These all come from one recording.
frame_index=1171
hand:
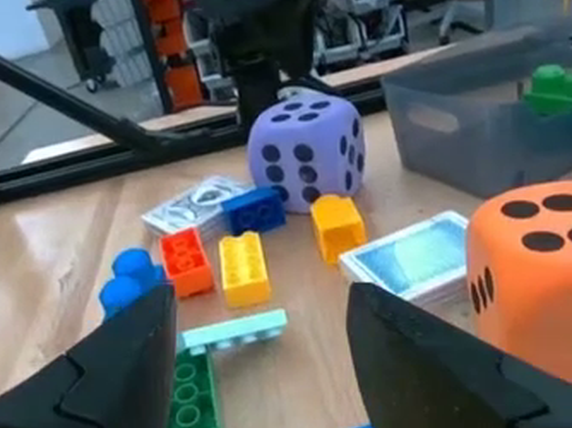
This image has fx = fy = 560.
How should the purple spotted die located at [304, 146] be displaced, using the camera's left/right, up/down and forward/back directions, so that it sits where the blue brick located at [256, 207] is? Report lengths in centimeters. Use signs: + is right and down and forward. -3.6, +4.9, +2.1
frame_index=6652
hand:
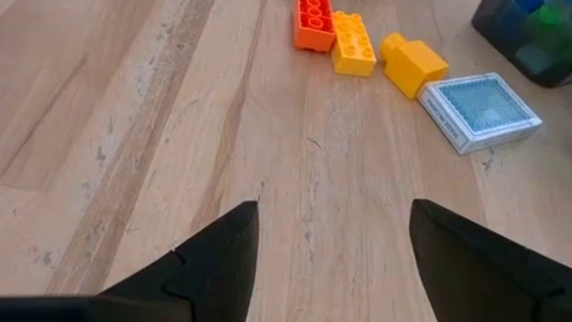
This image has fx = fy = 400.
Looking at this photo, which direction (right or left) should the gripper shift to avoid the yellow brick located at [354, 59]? left
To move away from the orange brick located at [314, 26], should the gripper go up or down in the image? down
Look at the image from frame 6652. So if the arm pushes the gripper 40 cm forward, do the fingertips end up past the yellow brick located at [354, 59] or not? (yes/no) Yes
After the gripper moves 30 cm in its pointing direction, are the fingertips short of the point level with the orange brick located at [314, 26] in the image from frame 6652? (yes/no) No
